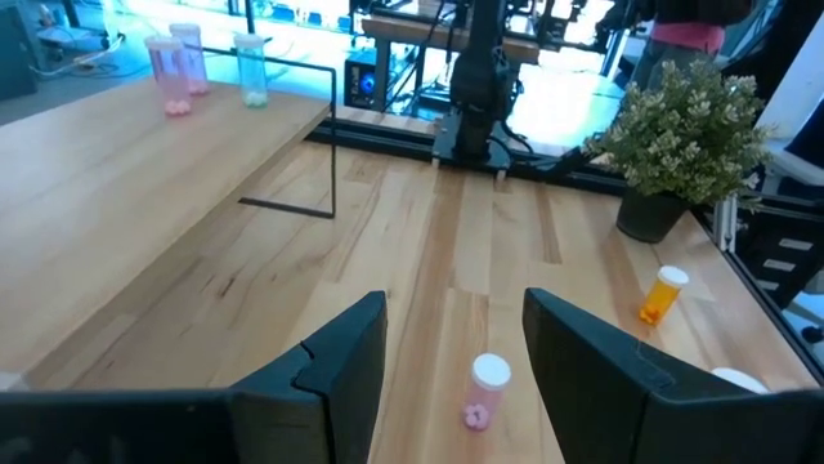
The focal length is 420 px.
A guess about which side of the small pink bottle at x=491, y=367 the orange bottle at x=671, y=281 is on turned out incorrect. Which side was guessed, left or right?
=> left
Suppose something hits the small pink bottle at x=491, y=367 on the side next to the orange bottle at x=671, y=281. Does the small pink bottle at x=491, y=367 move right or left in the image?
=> left
